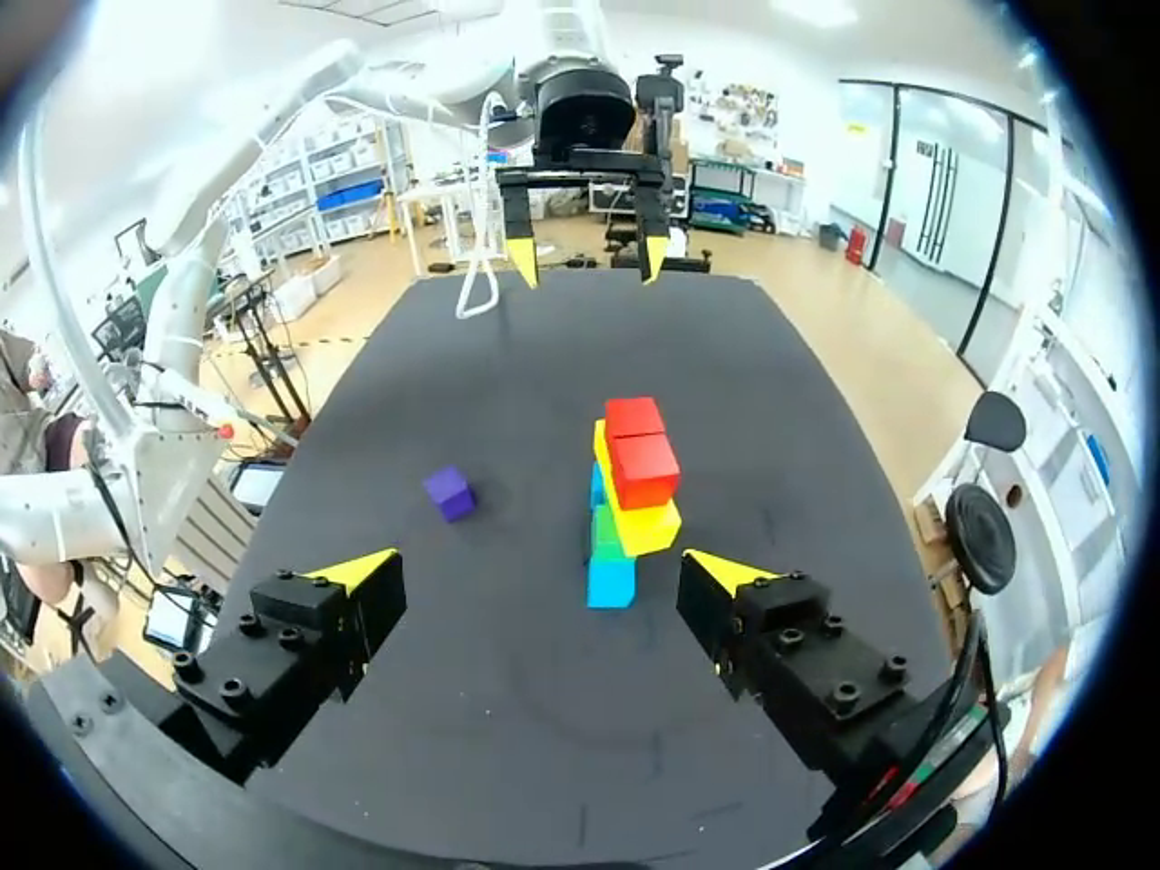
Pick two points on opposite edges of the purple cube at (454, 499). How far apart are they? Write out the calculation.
Physical span ≈ 4.4 cm
Edge pixels: (439, 470), (463, 517)
Span in the image = sqrt((463 - 439)^2 + (517 - 470)^2) = 53 px
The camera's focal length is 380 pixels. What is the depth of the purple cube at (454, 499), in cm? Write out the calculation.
Distance = focal length * physical span / span in the image = 380 * 4.4 / 53 = 31.5 cm
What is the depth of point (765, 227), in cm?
342.1
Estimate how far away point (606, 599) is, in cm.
24.6
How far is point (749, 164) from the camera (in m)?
3.144
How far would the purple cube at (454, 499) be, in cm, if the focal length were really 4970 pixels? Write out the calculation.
Distance = focal length * physical span / span in the image = 4970 * 4.4 / 53 = 412.6 cm
